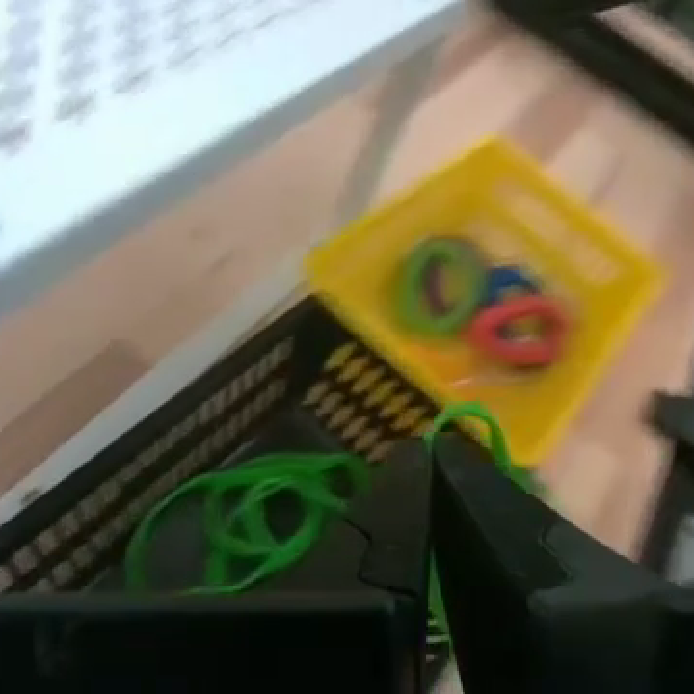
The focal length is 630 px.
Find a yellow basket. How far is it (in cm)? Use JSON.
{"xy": [490, 203], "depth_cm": 33.5}
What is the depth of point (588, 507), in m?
0.29
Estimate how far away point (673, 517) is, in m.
0.30
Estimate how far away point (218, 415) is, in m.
0.21
